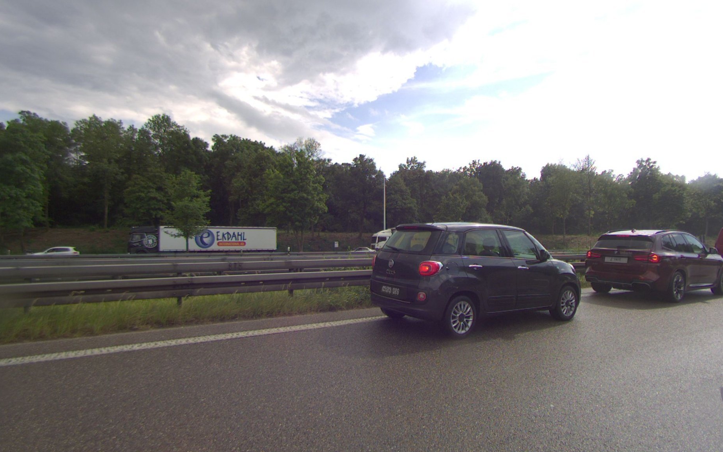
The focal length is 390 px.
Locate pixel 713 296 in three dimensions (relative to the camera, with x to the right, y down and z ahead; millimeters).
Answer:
(8811, 1685, 9552)

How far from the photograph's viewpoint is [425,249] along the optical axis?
546 cm

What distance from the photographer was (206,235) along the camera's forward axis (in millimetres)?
47599

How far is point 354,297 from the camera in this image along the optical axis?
7694mm

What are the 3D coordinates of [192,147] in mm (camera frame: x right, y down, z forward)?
(-27045, -11986, 62401)

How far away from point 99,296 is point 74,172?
82.2 metres

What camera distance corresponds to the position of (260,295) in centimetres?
696

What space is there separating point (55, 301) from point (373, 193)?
6337cm

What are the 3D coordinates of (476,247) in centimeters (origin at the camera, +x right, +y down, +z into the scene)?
(215, 38, 721)

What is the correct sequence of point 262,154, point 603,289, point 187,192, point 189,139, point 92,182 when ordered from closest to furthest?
1. point 603,289
2. point 187,192
3. point 262,154
4. point 189,139
5. point 92,182

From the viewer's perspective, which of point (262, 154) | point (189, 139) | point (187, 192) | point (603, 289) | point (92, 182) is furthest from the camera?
point (92, 182)

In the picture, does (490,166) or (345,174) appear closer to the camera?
(345,174)

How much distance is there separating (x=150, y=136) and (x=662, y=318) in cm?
7518

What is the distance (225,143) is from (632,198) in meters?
76.9

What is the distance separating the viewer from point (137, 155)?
2700 inches

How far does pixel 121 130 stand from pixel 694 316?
69086mm

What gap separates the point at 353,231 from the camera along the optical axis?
239ft

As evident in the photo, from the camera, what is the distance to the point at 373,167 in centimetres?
6986

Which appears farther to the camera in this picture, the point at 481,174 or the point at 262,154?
the point at 481,174

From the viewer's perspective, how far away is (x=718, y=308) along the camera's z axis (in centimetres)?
790

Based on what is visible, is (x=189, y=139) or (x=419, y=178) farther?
(x=419, y=178)

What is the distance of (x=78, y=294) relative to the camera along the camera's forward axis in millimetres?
5633

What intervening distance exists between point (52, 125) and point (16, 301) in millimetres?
66029
